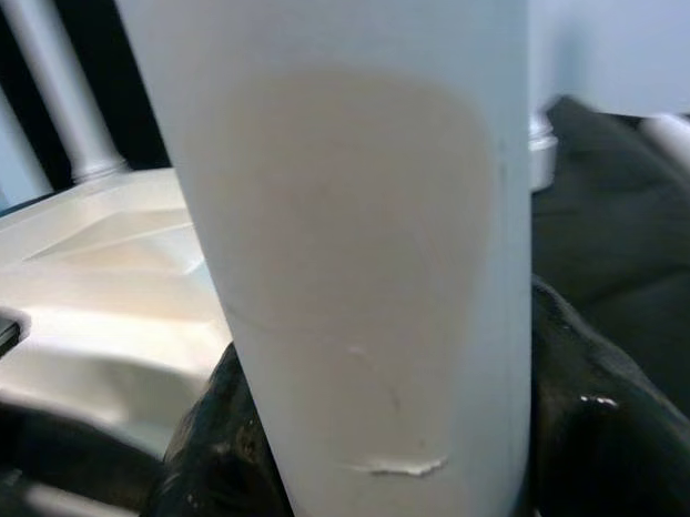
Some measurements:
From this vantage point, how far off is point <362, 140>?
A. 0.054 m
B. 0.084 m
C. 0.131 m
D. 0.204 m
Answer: A. 0.054 m
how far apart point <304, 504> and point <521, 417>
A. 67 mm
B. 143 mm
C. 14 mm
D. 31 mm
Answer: D. 31 mm
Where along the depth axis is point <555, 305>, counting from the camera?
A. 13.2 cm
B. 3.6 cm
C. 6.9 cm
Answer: C. 6.9 cm
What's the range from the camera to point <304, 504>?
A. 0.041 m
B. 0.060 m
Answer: B. 0.060 m
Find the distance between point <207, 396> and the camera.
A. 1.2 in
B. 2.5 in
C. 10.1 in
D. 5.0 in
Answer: B. 2.5 in
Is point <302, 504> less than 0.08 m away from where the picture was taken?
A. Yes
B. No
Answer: A. Yes
